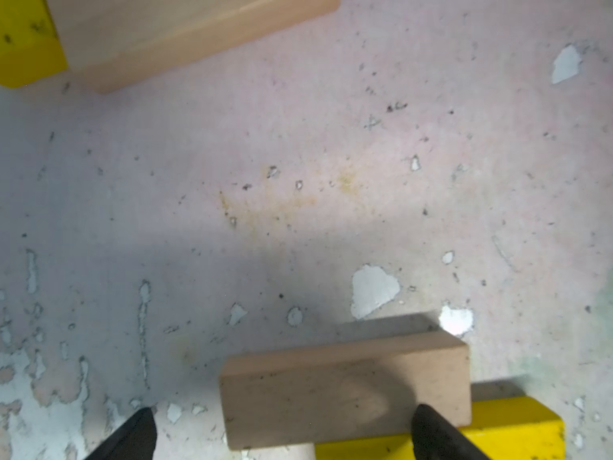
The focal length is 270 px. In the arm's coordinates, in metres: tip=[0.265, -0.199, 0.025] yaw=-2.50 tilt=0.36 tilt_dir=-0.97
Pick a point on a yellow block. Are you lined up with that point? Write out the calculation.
Yellow block: pixel (510, 429)
Going straight down, the gripper lands at: (283, 405)
Gap right in the picture ≈ 0.083 m
Gap up in the picture ≈ -0.008 m
Picture right, in the arm's axes = (cos(yaw), sin(yaw)) = (cos(-2.50), sin(-2.50)) = (-0.801, -0.598)
Picture up, in the arm's axes = (-sin(yaw), cos(yaw)) = (0.598, -0.801)
Move = gap right × picture right + gap up × picture up = 0.083 × (-0.801, -0.598) + (-0.008) × (0.598, -0.801) = (-0.071, -0.043) m
New position = tip + move = (0.265, -0.199) + (-0.071, -0.043) = (0.194, -0.242) m
Length of the move = √((-0.071)² + (-0.043)²) = 0.083 m
Lined up (within 0.02 m)? 0.083 ≥ 0.02, so no
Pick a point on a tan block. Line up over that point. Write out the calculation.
Tan block: pixel (340, 387)
Going straight down, the gripper lands at: (283, 405)
Gap right in the picture ≈ 0.021 m
Gap up in the picture ≈ 0.007 m
Picture right, in the arm's axes = (cos(yaw), sin(yaw)) = (cos(-2.50), sin(-2.50)) = (-0.801, -0.598)
Picture up, in the arm's axes = (-sin(yaw), cos(yaw)) = (0.598, -0.801)
Move = gap right × picture right + gap up × picture up = 0.021 × (-0.801, -0.598) + 0.007 × (0.598, -0.801) = (-0.013, -0.018) m
New position = tip + move = (0.265, -0.199) + (-0.013, -0.018) = (0.252, -0.217) m
Length of the move = √((-0.013)² + (-0.018)²) = 0.022 m
Lined up before the move (within 0.02 m)? 0.022 ≥ 0.02, so no
